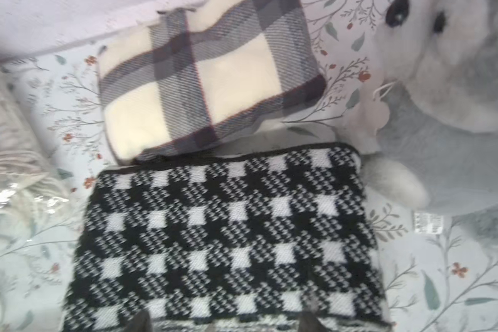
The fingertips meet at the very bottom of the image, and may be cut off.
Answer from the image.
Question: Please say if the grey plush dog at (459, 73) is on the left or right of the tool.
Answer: The lateral correction needed for the grey plush dog at (459, 73) is to the right.

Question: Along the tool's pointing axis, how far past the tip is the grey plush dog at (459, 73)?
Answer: The along-axis distance from the fingertips to the grey plush dog at (459, 73) works out to 9.2 centimeters.

